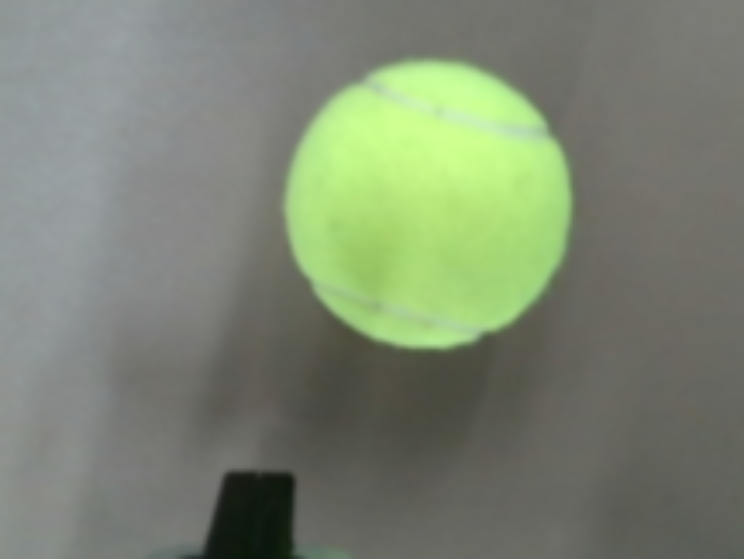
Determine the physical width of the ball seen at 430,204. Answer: 6.4 cm.
